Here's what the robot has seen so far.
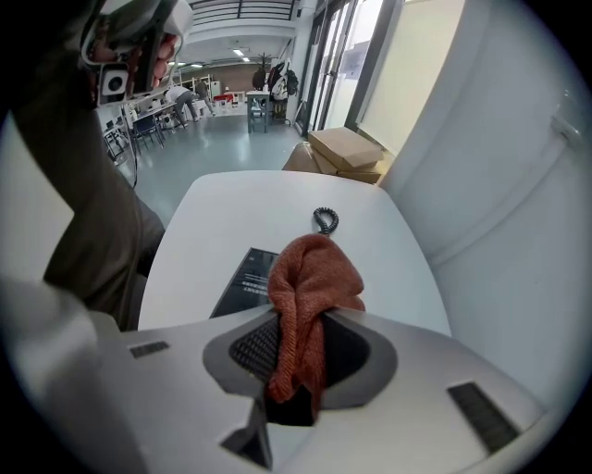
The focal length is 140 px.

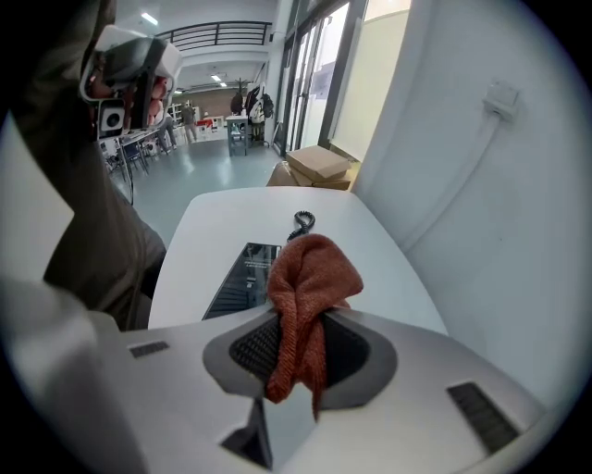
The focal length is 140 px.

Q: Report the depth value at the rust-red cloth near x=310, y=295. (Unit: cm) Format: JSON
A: {"answer_cm": 9.5}
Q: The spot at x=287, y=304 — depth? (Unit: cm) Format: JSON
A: {"answer_cm": 9.3}
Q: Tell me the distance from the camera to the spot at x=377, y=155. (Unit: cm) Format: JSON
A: {"answer_cm": 45.4}
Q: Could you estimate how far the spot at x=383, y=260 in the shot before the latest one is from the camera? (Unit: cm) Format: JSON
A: {"answer_cm": 25.9}
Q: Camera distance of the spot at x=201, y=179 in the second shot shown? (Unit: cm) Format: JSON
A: {"answer_cm": 175.2}
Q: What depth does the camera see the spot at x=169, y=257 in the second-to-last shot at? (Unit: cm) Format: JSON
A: {"answer_cm": 19.7}
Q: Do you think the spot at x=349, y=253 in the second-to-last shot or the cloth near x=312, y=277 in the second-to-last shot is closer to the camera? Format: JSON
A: {"answer": "cloth near x=312, y=277 in the second-to-last shot"}
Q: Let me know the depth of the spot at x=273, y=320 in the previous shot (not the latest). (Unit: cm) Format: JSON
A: {"answer_cm": 8.2}
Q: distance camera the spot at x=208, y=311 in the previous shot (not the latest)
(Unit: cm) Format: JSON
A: {"answer_cm": 16.6}
